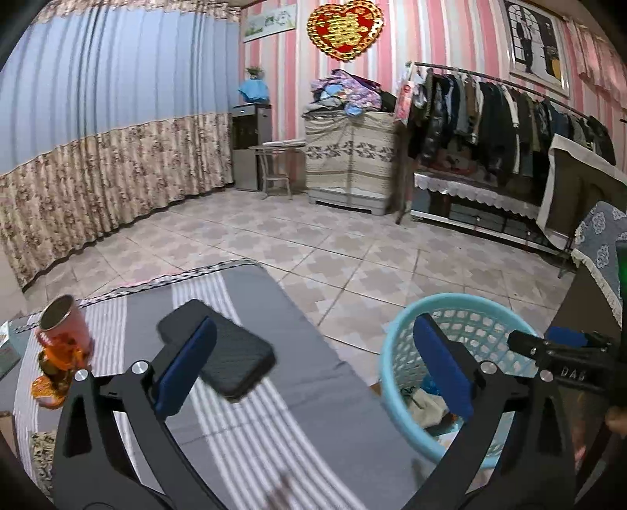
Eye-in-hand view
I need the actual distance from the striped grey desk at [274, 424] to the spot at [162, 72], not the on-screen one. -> about 279.8 cm
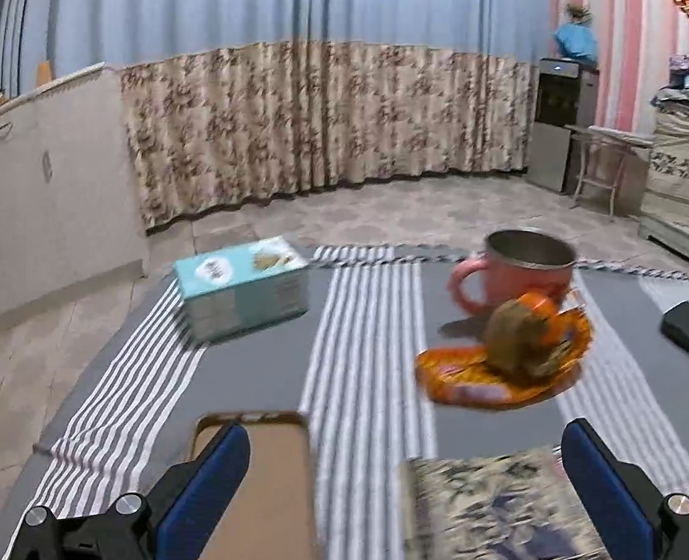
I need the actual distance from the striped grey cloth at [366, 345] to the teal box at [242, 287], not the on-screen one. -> about 10.8 cm
